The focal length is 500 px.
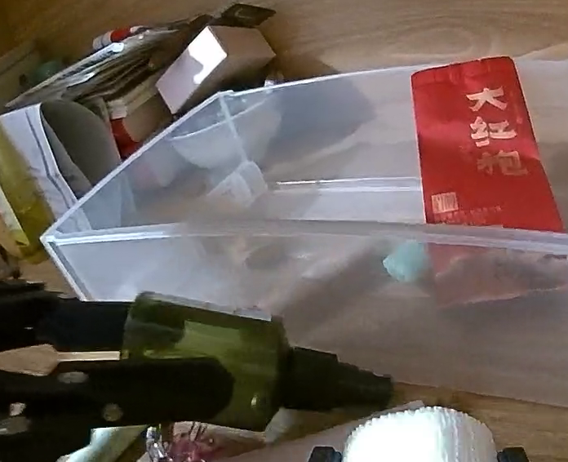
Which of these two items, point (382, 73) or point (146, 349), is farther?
point (382, 73)

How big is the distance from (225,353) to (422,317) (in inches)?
2.46

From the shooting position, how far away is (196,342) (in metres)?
0.155

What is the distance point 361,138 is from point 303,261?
164 millimetres

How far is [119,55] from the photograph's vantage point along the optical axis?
0.369 metres

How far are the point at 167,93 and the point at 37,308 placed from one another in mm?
268

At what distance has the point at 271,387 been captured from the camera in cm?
15.3

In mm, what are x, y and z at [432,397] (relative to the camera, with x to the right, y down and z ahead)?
(53, 60, 169)

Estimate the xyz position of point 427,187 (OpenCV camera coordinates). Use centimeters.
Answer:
(6.1, -2.0, 21.1)

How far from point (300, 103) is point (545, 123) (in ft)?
0.481

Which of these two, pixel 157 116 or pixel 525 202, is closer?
pixel 525 202

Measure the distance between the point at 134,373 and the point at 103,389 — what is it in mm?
11

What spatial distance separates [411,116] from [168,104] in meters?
0.216

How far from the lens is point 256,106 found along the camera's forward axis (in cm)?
33.1

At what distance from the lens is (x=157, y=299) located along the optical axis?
16.5 centimetres

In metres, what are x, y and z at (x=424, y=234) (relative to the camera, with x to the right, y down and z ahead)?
(0.036, 0.001, 0.128)

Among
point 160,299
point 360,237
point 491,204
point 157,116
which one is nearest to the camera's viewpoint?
point 360,237

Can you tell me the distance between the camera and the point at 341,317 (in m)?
0.171

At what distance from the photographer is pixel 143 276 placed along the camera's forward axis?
8.58 inches

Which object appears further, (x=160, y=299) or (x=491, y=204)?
(x=491, y=204)

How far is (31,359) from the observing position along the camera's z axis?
0.309 m

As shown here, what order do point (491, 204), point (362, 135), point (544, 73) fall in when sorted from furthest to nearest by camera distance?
1. point (362, 135)
2. point (544, 73)
3. point (491, 204)

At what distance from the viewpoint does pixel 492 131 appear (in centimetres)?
21.7
